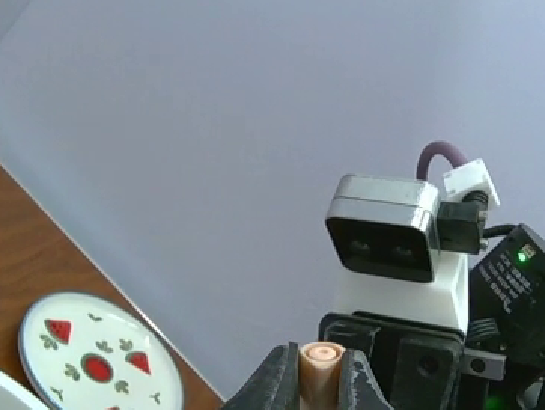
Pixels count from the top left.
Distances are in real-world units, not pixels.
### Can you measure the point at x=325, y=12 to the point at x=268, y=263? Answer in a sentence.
A straight line from the point at x=325, y=12 to the point at x=268, y=263 would be 339 mm long.

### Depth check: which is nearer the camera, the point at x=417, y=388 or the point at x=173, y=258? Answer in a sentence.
Of the point at x=173, y=258 and the point at x=417, y=388, the one nearer the lens is the point at x=417, y=388.

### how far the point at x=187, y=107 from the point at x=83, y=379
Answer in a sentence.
Going straight from the point at x=187, y=107 to the point at x=83, y=379 covers 384 mm.

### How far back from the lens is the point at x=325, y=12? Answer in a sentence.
The point at x=325, y=12 sits 768 mm from the camera.

